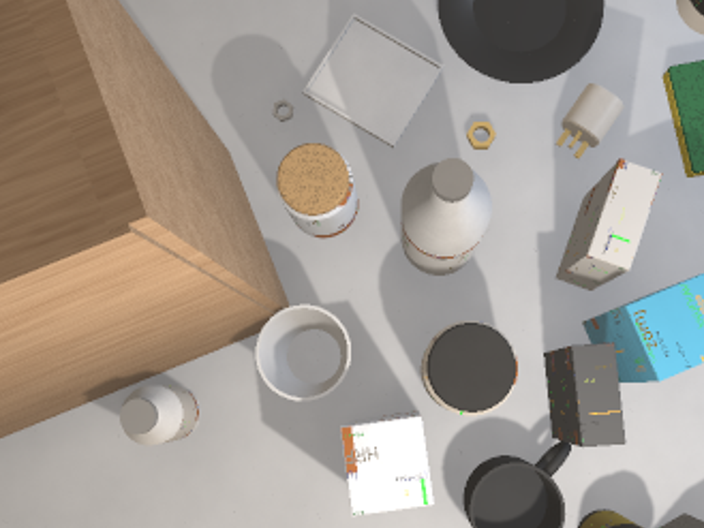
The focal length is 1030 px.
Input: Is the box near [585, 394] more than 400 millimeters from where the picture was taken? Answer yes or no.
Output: yes
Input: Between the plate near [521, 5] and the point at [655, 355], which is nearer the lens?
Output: The nearer to the camera, of the point at [655, 355] and the plate near [521, 5], is the point at [655, 355].
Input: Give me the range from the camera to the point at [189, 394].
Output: The distance between the lens and the point at [189, 394] is 1005 millimeters.
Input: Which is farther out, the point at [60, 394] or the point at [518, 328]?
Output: Of the point at [60, 394] and the point at [518, 328], the more distant from the viewpoint is the point at [518, 328].
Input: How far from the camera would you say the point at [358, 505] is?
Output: The point at [358, 505] sits 826 millimeters from the camera.
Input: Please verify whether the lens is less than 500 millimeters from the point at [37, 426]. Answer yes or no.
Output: no
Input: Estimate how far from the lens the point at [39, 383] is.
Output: In this image, the depth of the point at [39, 383] is roughly 777 millimeters.
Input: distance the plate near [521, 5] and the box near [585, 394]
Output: The straight-line distance between the plate near [521, 5] and the box near [585, 394] is 435 millimeters.
